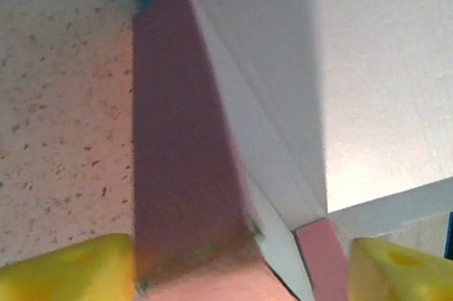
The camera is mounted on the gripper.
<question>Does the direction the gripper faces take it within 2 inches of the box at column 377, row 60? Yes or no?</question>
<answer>no</answer>
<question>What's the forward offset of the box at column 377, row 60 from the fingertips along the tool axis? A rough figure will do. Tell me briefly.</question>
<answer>Around 5 inches to go.</answer>
